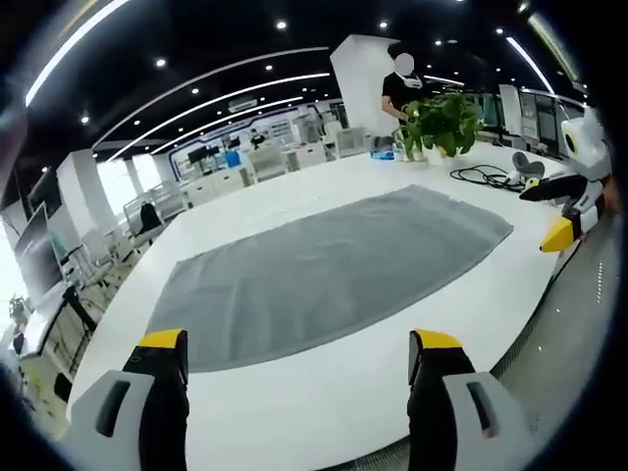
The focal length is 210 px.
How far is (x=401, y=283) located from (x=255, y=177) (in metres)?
2.69

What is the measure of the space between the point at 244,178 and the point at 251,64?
293.3 cm

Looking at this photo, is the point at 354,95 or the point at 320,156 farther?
the point at 354,95

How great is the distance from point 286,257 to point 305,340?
0.612 ft

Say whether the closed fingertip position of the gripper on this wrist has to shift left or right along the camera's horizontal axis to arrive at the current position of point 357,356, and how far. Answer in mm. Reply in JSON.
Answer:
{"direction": "right", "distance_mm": 54}

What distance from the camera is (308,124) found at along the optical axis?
331.6cm

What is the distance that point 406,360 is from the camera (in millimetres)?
164

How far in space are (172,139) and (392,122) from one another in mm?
6411

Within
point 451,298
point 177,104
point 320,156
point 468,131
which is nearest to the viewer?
point 451,298

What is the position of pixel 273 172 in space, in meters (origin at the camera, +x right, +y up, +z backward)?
(-0.466, 0.906, -2.678)

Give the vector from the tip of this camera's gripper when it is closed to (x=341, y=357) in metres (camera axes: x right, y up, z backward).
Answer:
(0.038, -0.072, -0.066)

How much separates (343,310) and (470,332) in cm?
16.0

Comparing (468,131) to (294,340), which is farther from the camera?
(468,131)

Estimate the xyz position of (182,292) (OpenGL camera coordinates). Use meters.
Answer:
(-0.256, -0.108, -0.358)

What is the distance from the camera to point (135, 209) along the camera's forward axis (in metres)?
2.12

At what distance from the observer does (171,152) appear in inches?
205.31

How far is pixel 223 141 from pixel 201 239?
19.890 feet

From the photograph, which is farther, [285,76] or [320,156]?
[285,76]

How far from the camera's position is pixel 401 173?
2.257ft

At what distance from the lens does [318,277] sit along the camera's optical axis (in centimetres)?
31.5

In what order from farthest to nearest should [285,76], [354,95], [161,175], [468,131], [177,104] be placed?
[161,175] > [285,76] > [177,104] > [354,95] > [468,131]

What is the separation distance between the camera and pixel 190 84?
9.701ft

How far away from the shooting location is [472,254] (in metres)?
0.26

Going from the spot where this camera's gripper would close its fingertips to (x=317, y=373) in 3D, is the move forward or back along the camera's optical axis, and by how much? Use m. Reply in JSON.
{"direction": "forward", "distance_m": 0.056}

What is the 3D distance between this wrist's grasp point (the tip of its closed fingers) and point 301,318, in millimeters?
136

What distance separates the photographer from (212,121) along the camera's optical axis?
5.16 metres

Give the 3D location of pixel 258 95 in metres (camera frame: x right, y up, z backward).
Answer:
(-1.429, 4.166, -4.862)
